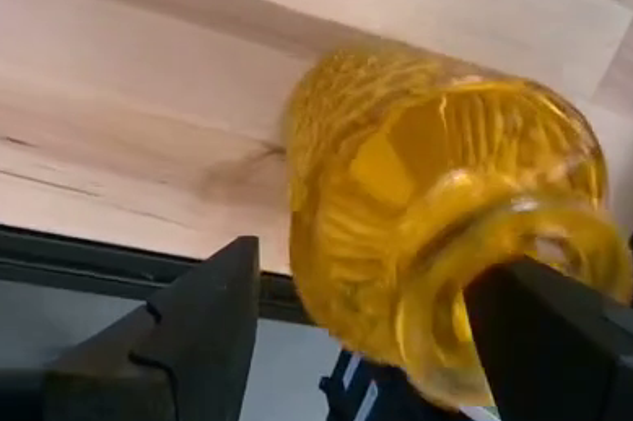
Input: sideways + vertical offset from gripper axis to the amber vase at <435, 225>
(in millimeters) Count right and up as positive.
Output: (10, 14)
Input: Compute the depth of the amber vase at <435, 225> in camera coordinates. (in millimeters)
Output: 90
